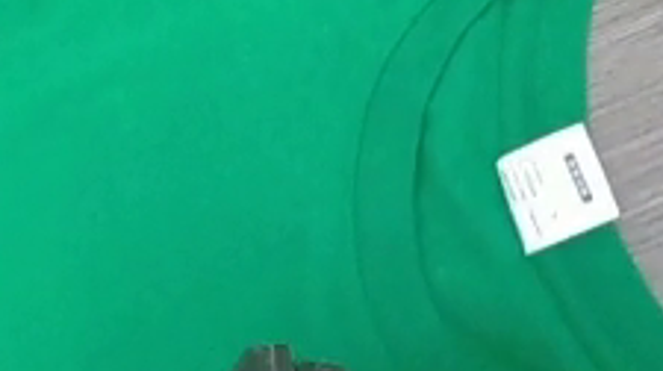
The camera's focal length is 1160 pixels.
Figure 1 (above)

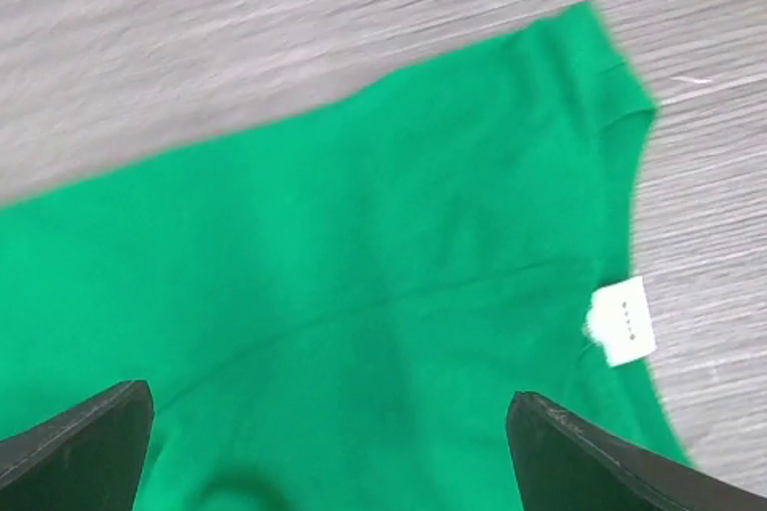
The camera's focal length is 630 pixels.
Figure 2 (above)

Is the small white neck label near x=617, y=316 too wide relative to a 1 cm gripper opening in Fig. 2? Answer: yes
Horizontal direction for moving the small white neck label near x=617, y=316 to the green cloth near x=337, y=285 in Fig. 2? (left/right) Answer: left
